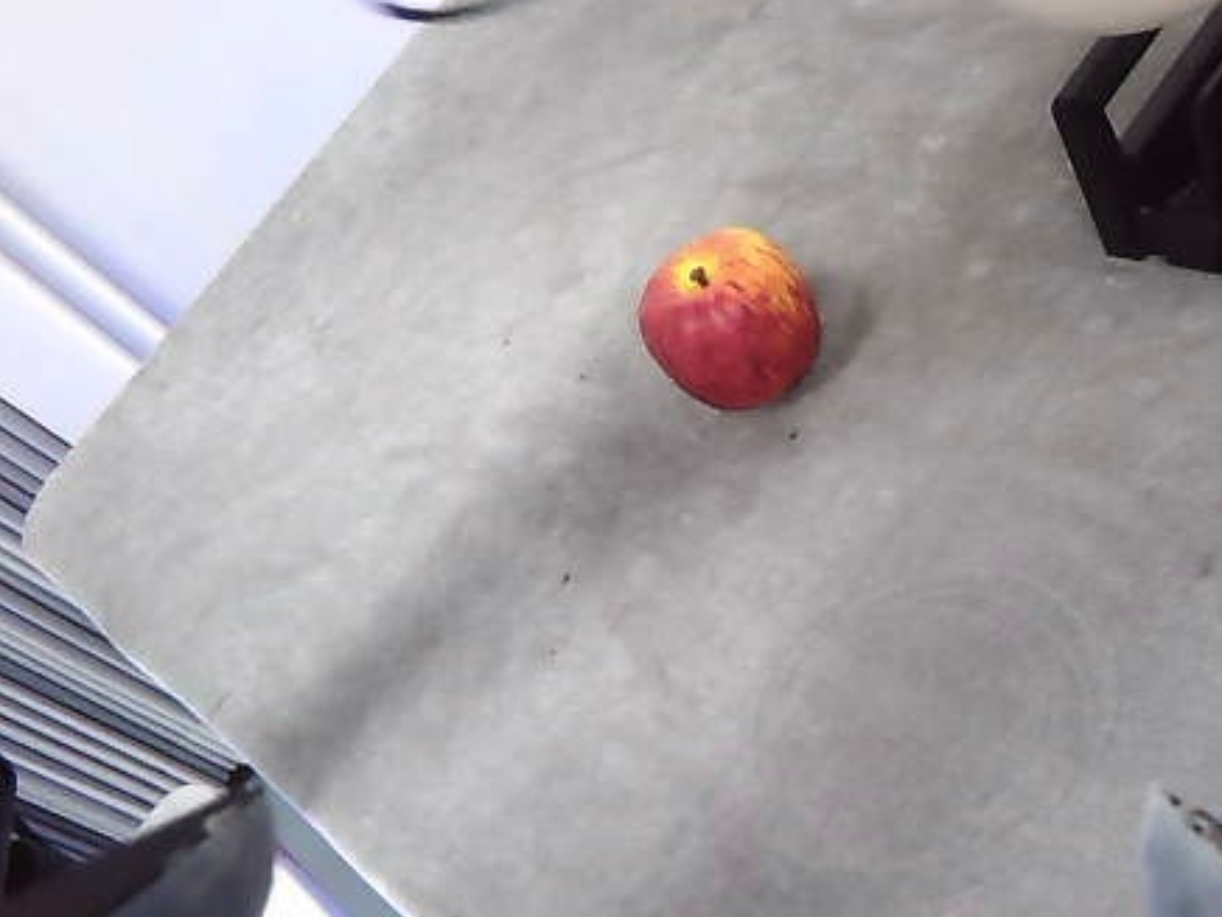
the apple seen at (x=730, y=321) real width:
0.07 m
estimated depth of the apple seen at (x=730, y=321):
0.52 m
